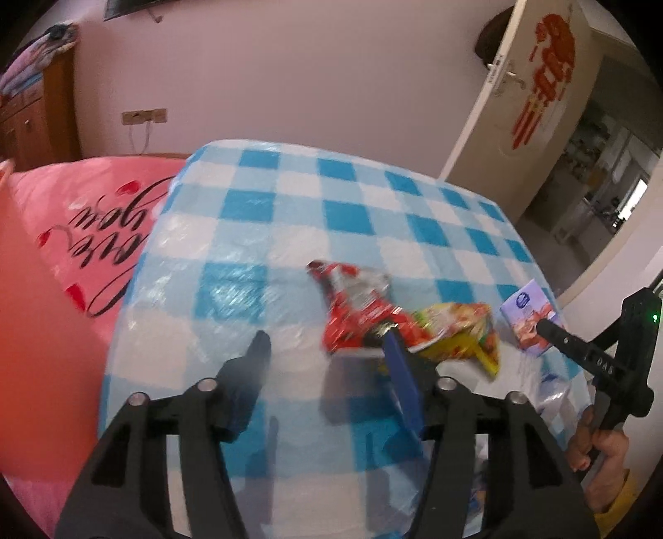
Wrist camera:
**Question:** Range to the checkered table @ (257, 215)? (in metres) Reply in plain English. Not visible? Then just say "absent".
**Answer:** 0.256 m from the camera.

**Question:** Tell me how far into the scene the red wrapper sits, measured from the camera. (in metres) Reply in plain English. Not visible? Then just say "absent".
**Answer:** About 0.159 m from the camera.

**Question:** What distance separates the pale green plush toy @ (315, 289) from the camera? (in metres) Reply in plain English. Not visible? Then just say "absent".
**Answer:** absent

